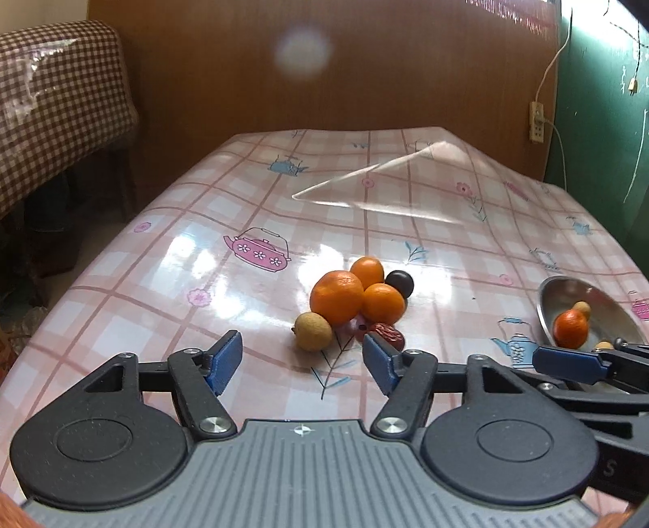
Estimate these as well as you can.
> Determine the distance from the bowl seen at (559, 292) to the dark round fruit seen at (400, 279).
192 mm
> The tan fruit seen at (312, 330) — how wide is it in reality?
23 mm
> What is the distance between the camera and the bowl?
235 mm
